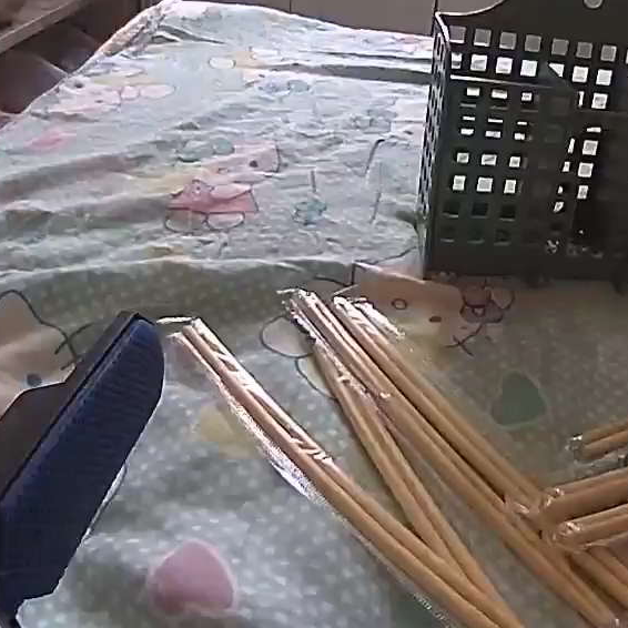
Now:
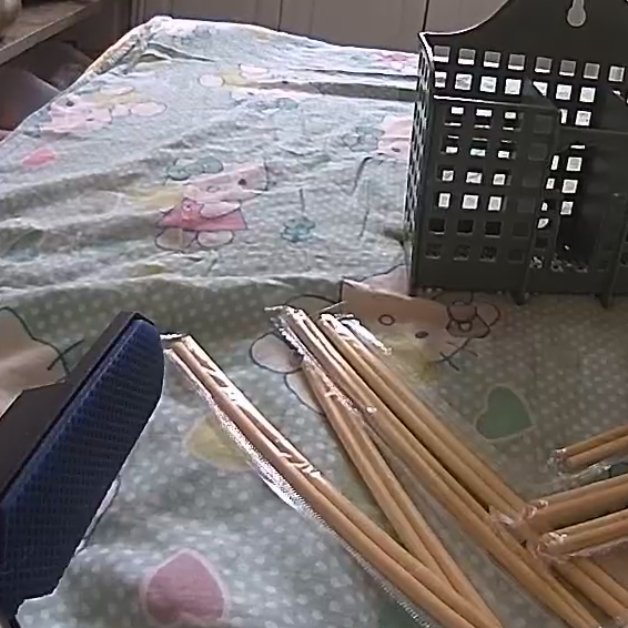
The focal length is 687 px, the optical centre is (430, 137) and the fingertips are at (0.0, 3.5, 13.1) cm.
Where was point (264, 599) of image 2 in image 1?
[274, 590]
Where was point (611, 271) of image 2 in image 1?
[627, 256]
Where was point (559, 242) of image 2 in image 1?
[574, 226]
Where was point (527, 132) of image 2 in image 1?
[544, 114]
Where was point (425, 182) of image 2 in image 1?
[440, 164]
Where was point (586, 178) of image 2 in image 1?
[602, 161]
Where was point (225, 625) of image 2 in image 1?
[234, 616]
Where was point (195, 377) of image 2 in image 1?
[205, 361]
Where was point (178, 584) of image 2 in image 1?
[185, 574]
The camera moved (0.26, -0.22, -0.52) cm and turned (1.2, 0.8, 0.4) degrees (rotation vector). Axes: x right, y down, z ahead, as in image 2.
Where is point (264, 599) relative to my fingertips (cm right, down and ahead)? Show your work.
Match in image 1: (274, 590)
Lens distortion: too large to triangulate
Depth: about 15.8 cm
Right of the camera: about -4.7 cm
Down from the camera: about 13.1 cm
Offset = (right, down, depth) - fingertips = (-4.7, 13.1, 15.8) - (0.0, 3.5, 13.1) = (-4.7, 9.6, 2.7) cm
Between the fingers? no
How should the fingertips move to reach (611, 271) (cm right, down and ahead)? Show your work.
Match in image 1: (627, 256)
Lens distortion: small
With the camera's turn undone = (627, 256) rotated by (-1.2, -0.8, -0.4) degrees = (618, 269)
Shift in x = 618 - 611 = 7 px, too small to triangulate
Depth: about 35.9 cm
Right of the camera: about 9.9 cm
Down from the camera: about 7.3 cm
Offset = (right, down, depth) - fingertips = (9.9, 7.3, 35.9) - (0.0, 3.5, 13.1) = (9.9, 3.8, 22.8) cm
Between the fingers? no
